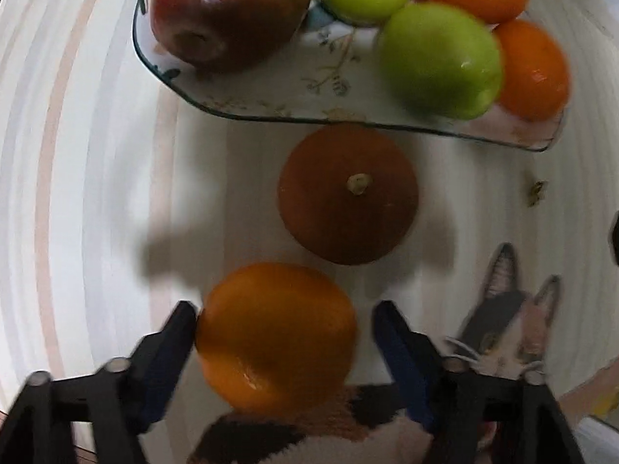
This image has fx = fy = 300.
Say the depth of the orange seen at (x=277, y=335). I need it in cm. Around 9.2 centimetres.
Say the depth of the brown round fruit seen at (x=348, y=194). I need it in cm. Around 8.8 centimetres.
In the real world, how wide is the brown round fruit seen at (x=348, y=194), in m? 0.049 metres, roughly.
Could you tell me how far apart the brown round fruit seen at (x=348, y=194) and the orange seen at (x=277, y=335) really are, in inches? roughly 2.0 inches
